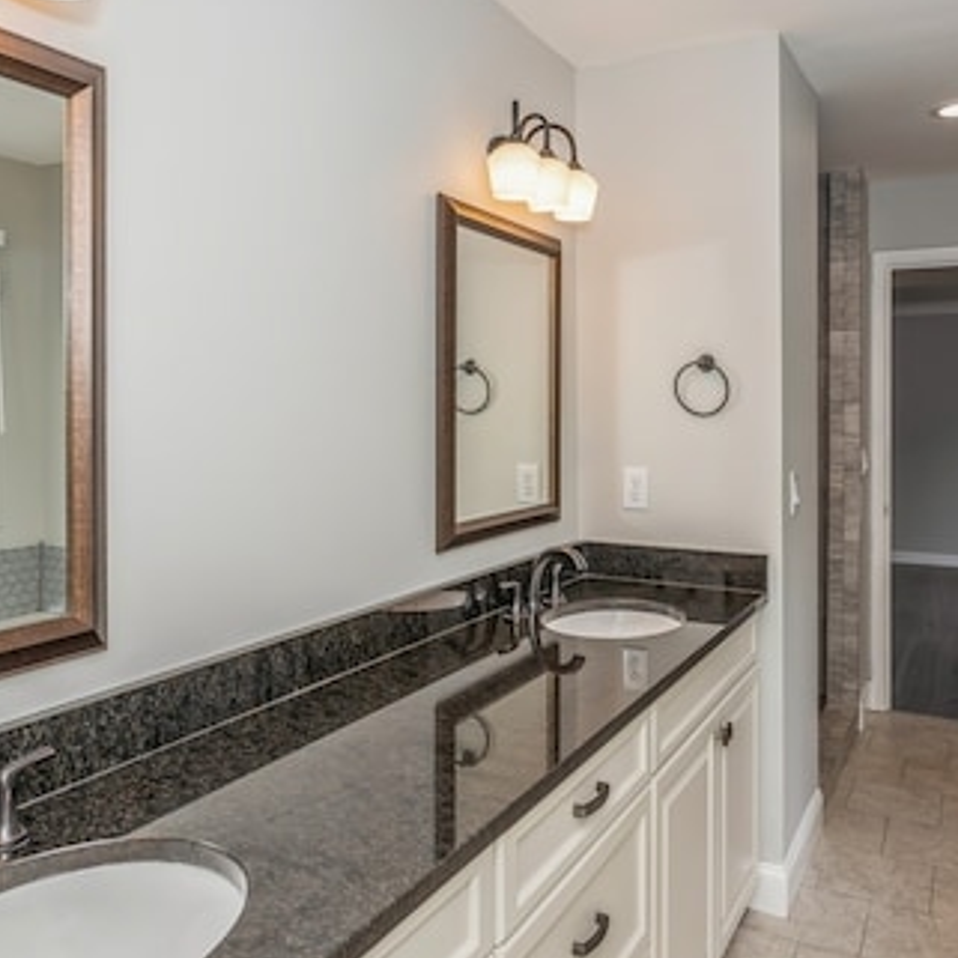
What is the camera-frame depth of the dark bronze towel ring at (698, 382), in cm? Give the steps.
Opposite edges: (702, 352), (702, 420)
True size parallel to the image plane ≈ 19.1 cm
Apparent size = 420 − 352 = 68 px
Focal length ≈ 940 px
Distance = focal length × true size ÷ apparent size = 940 × 19.1 ÷ 68 = 264.0 cm
